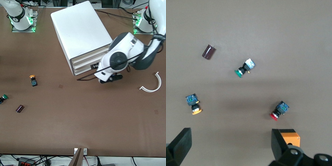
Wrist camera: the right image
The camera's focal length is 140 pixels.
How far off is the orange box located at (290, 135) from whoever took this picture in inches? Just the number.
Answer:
20.9
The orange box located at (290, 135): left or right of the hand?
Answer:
right
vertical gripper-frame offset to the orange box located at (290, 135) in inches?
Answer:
7.5 down
